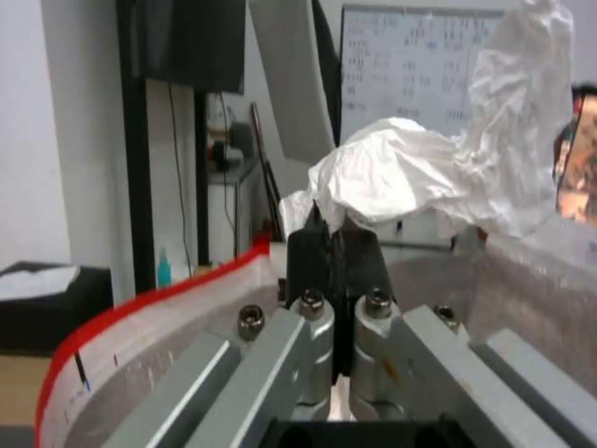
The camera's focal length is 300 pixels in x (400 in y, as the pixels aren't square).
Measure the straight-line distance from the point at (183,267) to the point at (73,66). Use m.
0.752 m.
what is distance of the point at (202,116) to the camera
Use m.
1.250 m.
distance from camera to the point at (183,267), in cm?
128.9 cm.
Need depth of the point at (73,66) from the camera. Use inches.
25.6 in.
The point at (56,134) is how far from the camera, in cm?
62.2 cm.
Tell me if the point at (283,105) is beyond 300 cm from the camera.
No.
